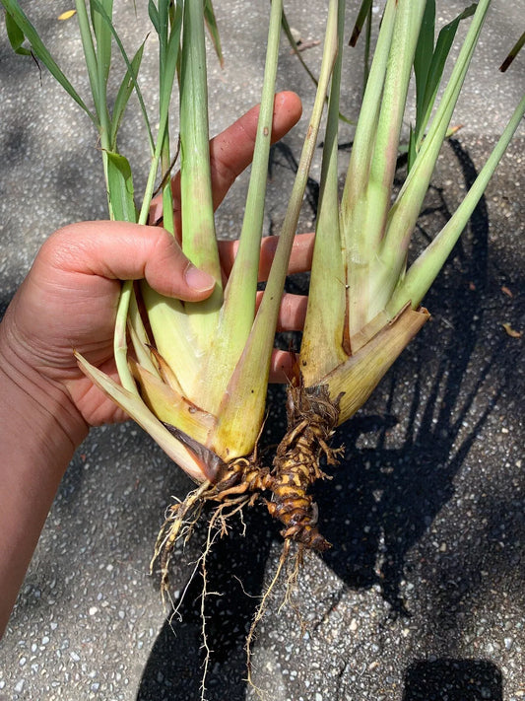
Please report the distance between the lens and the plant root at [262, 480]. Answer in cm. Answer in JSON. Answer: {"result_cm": 32.6}
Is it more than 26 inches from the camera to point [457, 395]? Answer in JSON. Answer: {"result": false}
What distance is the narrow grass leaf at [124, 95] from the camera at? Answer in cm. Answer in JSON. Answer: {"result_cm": 33.6}
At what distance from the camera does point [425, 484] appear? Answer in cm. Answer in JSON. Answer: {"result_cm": 41.6}
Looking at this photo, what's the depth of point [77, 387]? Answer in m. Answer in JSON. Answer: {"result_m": 0.380}
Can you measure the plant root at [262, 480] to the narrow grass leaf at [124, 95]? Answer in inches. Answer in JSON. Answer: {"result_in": 6.2}
